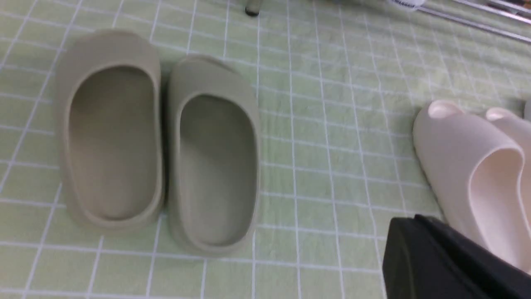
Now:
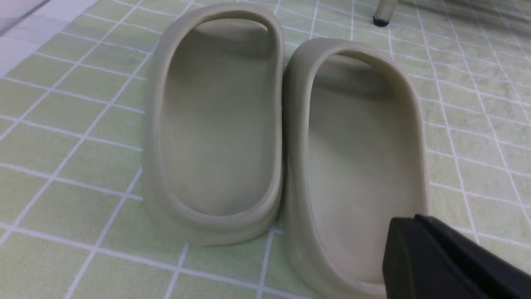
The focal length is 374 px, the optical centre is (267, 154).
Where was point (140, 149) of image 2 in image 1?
[57, 167]
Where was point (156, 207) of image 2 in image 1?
[77, 216]
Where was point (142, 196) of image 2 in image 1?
[65, 204]
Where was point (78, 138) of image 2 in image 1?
[7, 165]
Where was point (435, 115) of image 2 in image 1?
[284, 106]
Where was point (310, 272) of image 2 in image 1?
[183, 243]
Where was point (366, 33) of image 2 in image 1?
[239, 26]
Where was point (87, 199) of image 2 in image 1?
[27, 212]
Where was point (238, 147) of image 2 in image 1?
[132, 161]
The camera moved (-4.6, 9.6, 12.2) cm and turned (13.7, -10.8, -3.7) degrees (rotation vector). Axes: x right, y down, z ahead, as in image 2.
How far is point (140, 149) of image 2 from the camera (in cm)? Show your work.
Match in image 1: (57, 167)
Lens distortion: small
With the camera's turn undone = (57, 167) rotated by (-13.7, 10.8, 3.7) degrees = (134, 243)
Disparity in y = 243 - 149 = 94 px
Pixels from centre = 243 - 154 = 89 px
Depth = (focal length * move down - pixels from centre * move ahead) / disparity = (374 * 9.6 - 89 * 12.2) / 94 = (3590.4 - 1085.8) / 94 = 2504.6 / 94 = 26.6 cm
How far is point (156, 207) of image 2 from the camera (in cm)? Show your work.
Match in image 1: (77, 216)
Lens distortion: small
With the camera's turn undone = (77, 216) rotated by (-13.7, 10.8, 3.7) degrees = (144, 295)
Disparity in y = 295 - 207 = 88 px
Pixels from centre = 295 - 154 = 141 px
Depth = (focal length * move down - pixels from centre * move ahead) / disparity = (374 * 9.6 - 141 * 12.2) / 88 = (3590.4 - 1720.2) / 88 = 1870.2 / 88 = 21.3 cm
